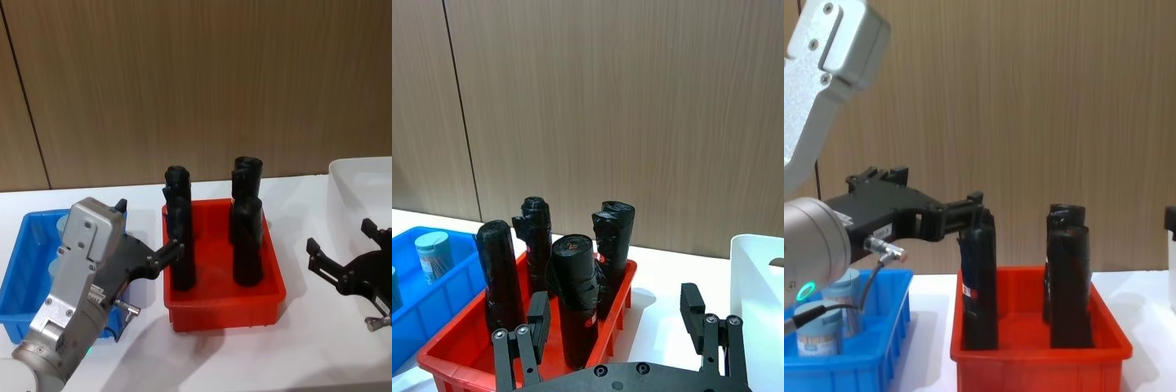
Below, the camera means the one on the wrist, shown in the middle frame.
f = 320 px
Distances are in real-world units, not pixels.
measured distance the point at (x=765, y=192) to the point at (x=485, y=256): 449mm
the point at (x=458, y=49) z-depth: 636mm
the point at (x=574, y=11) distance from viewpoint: 537mm
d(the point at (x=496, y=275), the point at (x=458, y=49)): 478mm
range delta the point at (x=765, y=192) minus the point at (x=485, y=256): 151mm
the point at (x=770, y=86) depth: 469mm
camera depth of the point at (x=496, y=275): 382mm
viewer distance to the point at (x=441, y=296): 446mm
